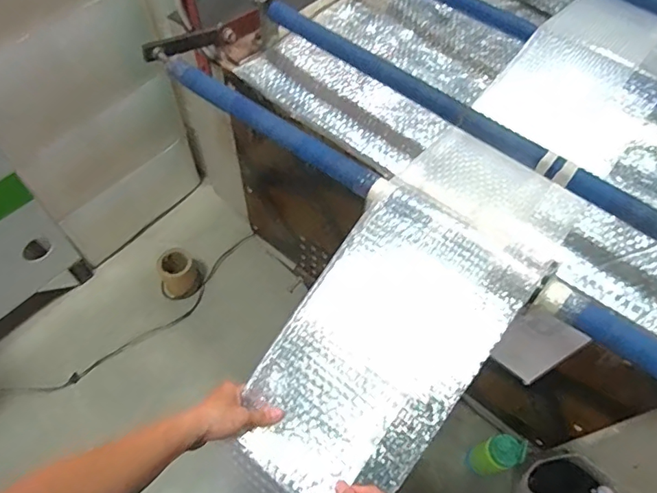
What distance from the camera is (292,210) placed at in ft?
4.13

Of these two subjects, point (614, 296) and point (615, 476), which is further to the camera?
point (615, 476)

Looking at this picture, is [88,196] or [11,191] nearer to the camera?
[11,191]

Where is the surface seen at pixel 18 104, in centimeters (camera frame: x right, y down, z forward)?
(-66.9, -30.8, 103.7)

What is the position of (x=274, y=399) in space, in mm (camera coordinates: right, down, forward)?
(-67, 193, 611)

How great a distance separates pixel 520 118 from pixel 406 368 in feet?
1.49

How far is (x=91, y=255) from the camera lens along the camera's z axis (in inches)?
59.17

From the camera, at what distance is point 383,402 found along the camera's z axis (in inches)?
23.14

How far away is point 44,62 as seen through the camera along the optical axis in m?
1.04

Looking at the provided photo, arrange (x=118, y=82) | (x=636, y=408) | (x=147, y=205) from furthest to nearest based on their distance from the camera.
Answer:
(x=147, y=205)
(x=118, y=82)
(x=636, y=408)

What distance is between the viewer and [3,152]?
107.1cm

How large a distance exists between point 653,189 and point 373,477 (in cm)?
63.5

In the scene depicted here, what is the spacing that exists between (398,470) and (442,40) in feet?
2.67

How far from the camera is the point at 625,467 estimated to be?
37.35 inches

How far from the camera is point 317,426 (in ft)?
1.96

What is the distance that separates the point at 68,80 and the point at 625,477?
4.788 ft

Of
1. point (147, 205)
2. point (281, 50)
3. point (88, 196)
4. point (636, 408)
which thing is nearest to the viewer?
point (636, 408)

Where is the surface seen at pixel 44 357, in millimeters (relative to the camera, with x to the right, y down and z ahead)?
(-792, 310, 1355)

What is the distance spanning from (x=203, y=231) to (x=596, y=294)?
1.21m

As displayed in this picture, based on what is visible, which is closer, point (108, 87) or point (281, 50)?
point (281, 50)

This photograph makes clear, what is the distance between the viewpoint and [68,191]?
1302 mm

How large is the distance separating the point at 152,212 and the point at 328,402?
1204 millimetres

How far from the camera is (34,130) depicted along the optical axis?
109.9cm
